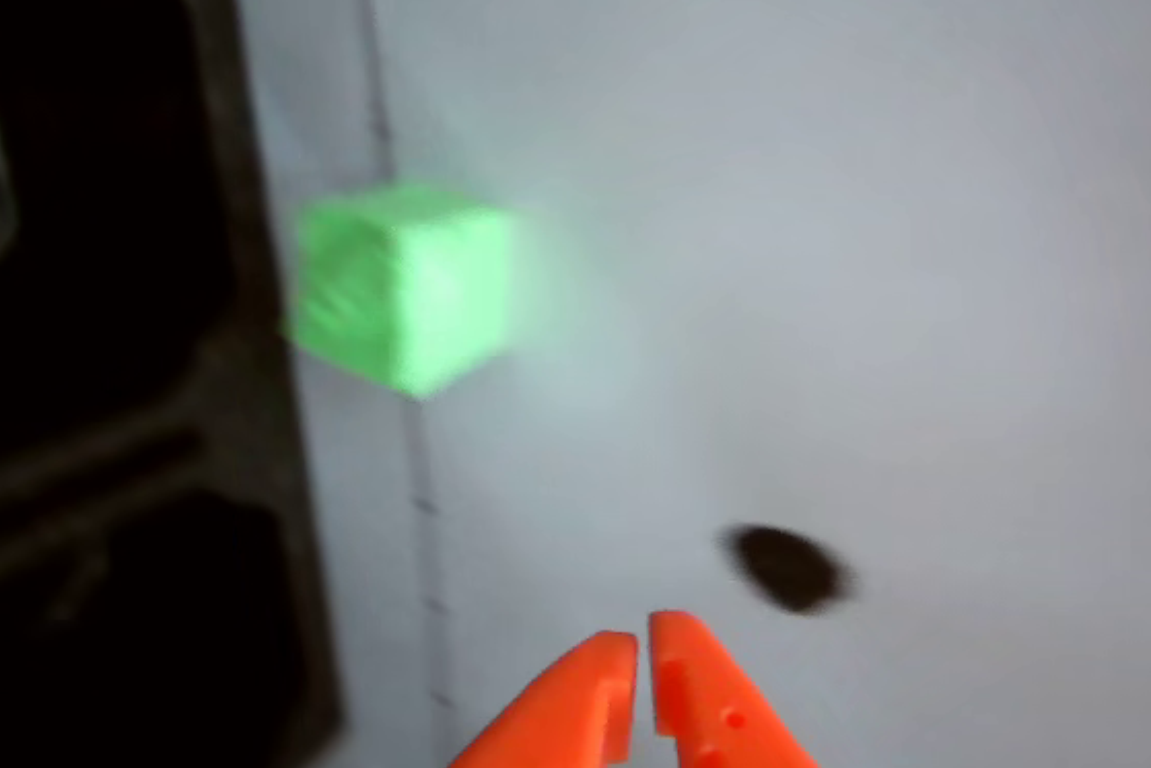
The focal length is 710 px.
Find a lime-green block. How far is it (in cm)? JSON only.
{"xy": [402, 262], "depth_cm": 13.1}
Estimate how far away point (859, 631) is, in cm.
14.5
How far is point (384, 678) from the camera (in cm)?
23.2
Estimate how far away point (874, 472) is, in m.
0.134
